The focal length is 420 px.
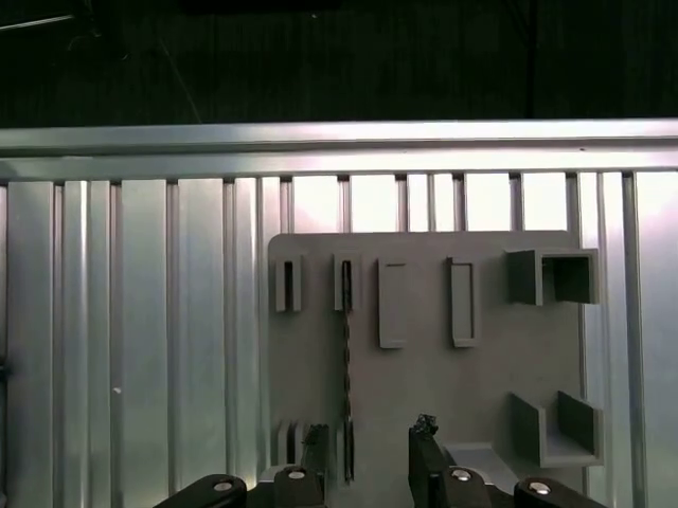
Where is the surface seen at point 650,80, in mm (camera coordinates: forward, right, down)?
(1114, 841, -480)

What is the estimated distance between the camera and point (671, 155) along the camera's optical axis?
29.1 centimetres

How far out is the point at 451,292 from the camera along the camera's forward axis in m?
0.27

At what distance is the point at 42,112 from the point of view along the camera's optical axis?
110.0 cm

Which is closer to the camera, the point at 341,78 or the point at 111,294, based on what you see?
the point at 111,294

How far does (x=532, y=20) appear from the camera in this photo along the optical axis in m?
1.01

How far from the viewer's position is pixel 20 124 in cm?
110.3

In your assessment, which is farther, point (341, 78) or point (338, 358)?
point (341, 78)

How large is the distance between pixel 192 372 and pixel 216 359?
0.02m

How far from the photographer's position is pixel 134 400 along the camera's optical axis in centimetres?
28.5

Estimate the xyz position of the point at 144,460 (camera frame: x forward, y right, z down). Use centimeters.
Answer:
(28.4, -13.2, 13.8)

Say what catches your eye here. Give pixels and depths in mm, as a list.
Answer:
- grey holder tray [487,361]: 280 mm

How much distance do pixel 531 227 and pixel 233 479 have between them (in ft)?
0.83

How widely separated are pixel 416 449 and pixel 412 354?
14.4 centimetres

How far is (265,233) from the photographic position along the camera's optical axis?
289mm

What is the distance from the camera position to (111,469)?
28.4cm

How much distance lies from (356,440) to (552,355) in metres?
0.14
